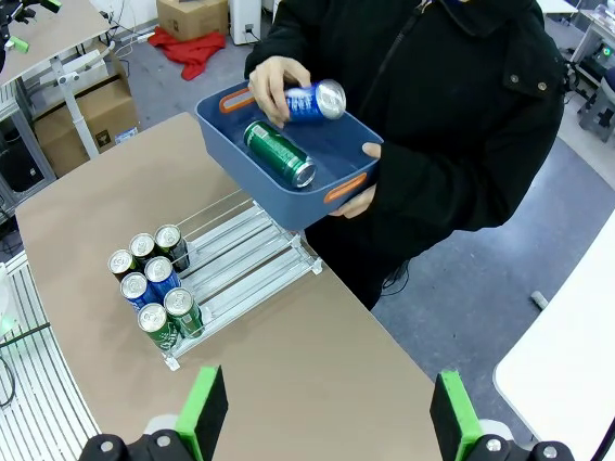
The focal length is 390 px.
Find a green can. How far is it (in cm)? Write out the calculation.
Pixel: (278, 152)
Edges: (269, 166), (290, 142)
Size in pixels = sqrt((290 - 269)**2 + (166 - 142)**2) = 32 px
Actual size ~ 5.1 cm
Distance = focal length * actual size / size in pixels = 390 * 5.1 / 32 = 62.2 cm
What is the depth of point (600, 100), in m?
2.620
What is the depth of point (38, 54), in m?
1.225
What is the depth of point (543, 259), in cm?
204.9
